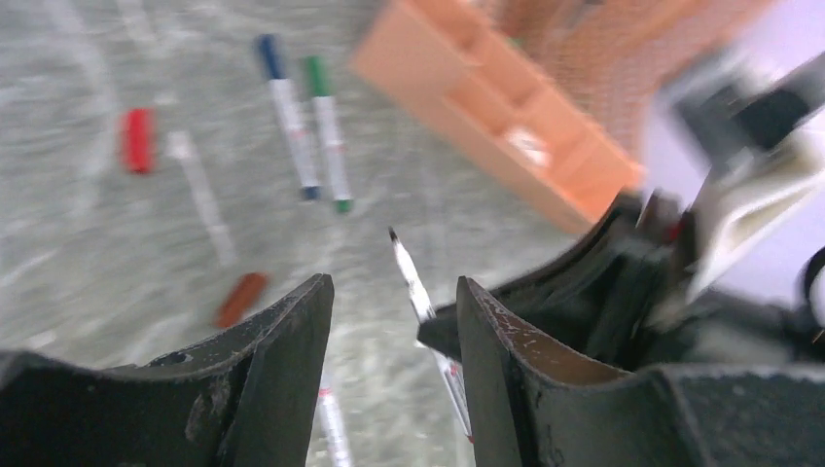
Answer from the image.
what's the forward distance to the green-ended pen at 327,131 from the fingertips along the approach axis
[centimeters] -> about 20.5 cm
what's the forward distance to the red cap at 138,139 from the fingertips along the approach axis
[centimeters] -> about 13.0 cm
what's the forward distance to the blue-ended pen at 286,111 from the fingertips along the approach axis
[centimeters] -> about 20.4 cm
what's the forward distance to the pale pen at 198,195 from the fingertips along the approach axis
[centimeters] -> about 11.6 cm
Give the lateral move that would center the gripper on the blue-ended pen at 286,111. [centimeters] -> left by 9.5 cm
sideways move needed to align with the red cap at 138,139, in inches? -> left by 6.6 in
